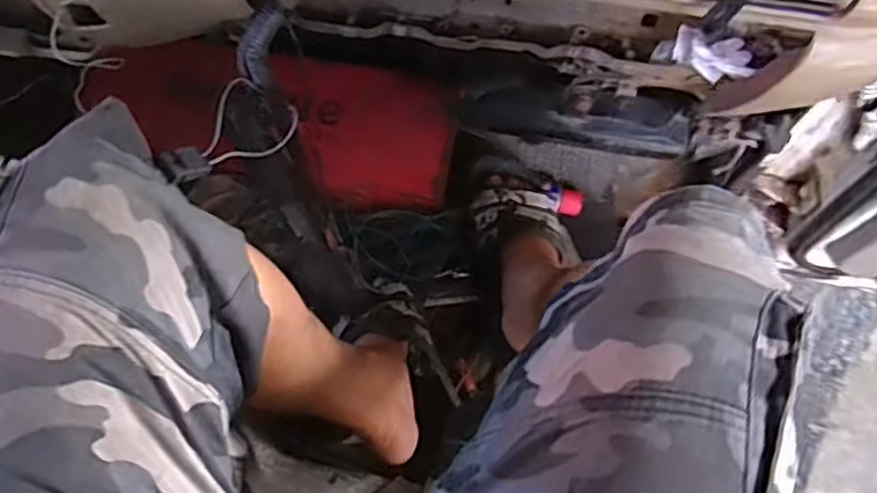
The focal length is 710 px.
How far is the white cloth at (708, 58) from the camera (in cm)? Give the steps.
Endpoints: (673, 48), (755, 68)
Actual size ≈ 7.4 cm
Size in pixels = √((755 − 673)² + (68 − 48)²) = 84 px
Distance = focal length × actual size / size in pixels = 710 × 7.4 / 84 = 62.5 cm
